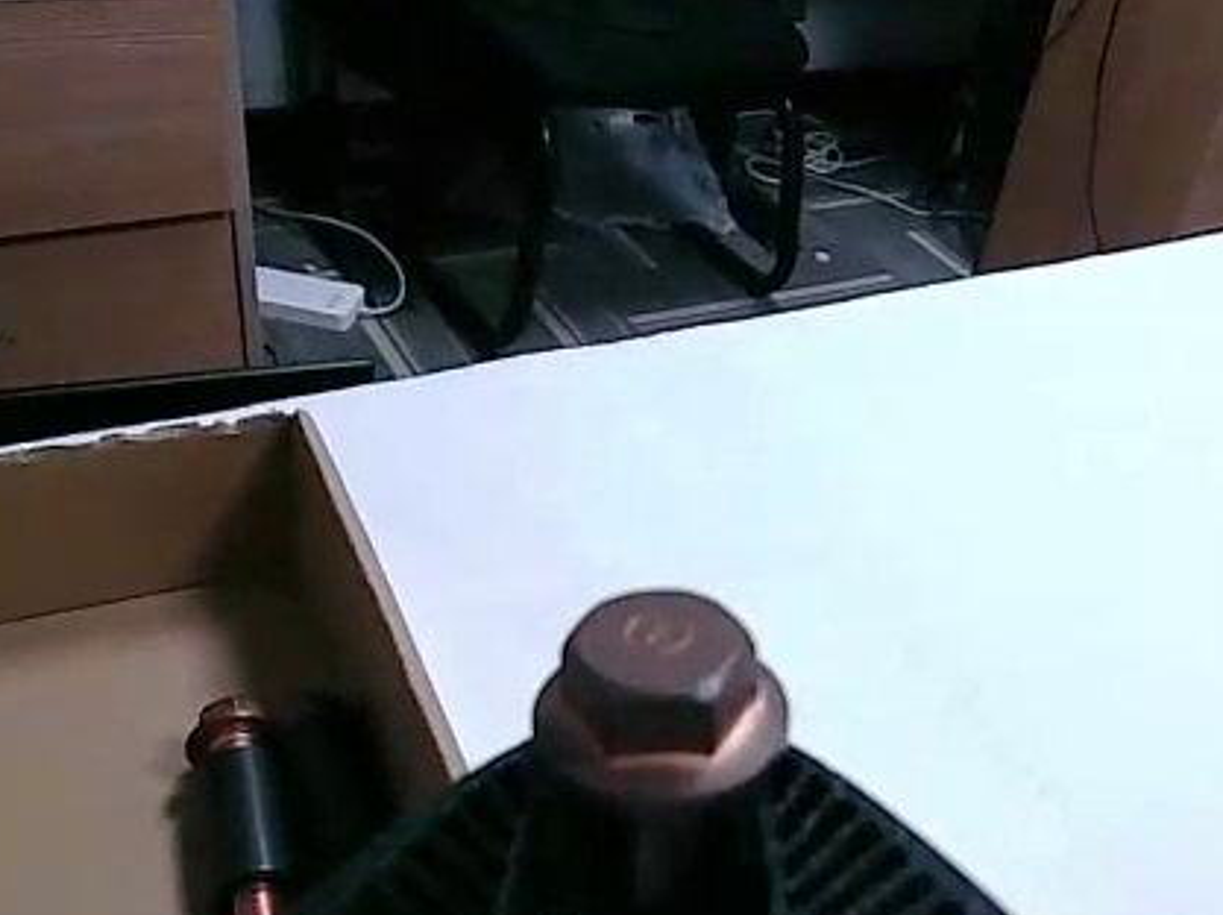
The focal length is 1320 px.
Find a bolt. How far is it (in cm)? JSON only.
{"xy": [658, 690], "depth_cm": 11.1}
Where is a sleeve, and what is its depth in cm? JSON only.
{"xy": [239, 819], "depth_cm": 28.0}
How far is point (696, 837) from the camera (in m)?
0.112
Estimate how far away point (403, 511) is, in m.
0.393
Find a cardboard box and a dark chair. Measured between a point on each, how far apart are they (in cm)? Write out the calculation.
Cardboard box: at (48, 538), depth ≈ 32.3 cm
Dark chair: at (634, 42), depth ≈ 160.4 cm
Offset in the image plane ≈ 60.1 cm
Depth offset = 160.4 - 32.3 = 128.1 cm
Total distance = sqrt(offset in the image plane^2 + depth offset^2) = sqrt(60.1^2 + 128.1^2) = 141.5 cm
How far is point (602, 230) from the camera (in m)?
1.936
